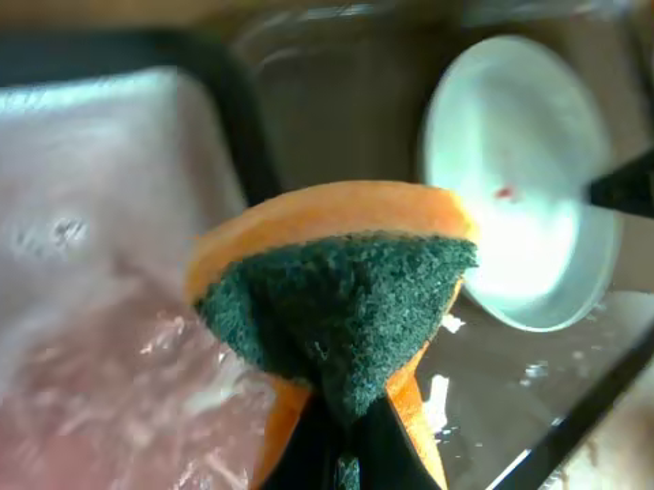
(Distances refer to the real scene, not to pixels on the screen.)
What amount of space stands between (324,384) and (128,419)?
4.89 inches

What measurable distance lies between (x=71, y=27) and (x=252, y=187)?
9.2 centimetres

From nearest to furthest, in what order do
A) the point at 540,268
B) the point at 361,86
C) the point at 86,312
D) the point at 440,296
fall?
the point at 440,296, the point at 86,312, the point at 361,86, the point at 540,268

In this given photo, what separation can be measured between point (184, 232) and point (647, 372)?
0.384m

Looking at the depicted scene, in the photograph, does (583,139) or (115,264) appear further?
(583,139)

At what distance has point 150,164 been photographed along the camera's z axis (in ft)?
0.590

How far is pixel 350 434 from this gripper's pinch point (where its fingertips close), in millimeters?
15

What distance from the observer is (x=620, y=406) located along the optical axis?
1.083 feet

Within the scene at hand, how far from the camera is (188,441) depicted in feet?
0.592

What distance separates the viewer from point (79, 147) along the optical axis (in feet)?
0.554

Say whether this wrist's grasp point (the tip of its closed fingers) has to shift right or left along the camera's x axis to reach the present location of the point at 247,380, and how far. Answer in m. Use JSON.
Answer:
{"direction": "left", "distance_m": 0.038}

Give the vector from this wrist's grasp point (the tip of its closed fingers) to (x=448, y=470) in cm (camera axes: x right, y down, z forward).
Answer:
(6.5, 9.4, 15.1)

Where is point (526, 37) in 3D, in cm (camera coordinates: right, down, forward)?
(14.4, -15.0, 31.0)

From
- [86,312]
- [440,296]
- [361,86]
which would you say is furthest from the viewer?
[361,86]

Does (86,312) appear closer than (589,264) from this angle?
Yes

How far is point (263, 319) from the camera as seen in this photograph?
8.0cm

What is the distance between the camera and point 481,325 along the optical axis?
266 mm

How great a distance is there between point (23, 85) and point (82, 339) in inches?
3.64

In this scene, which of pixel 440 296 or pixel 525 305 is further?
pixel 525 305

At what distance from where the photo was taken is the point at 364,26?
9.55 inches

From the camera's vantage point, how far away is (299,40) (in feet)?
0.733

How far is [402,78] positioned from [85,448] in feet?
0.764

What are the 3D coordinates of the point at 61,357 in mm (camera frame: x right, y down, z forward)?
(-95, 40, 163)

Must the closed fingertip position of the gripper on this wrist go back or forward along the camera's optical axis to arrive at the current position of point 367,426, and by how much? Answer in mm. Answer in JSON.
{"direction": "back", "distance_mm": 21}

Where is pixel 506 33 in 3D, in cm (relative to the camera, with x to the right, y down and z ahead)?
(12.5, -14.8, 30.0)

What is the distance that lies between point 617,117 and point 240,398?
14.73 inches

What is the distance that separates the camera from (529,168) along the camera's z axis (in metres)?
0.296
